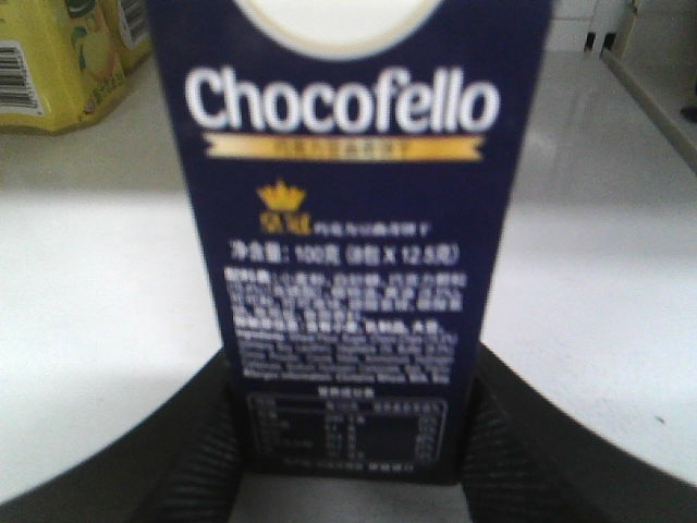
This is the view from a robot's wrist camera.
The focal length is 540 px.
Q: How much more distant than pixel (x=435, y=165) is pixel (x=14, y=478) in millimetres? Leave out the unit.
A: 49
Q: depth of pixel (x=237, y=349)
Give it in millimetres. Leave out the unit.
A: 89
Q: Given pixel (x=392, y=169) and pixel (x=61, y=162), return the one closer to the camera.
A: pixel (x=392, y=169)
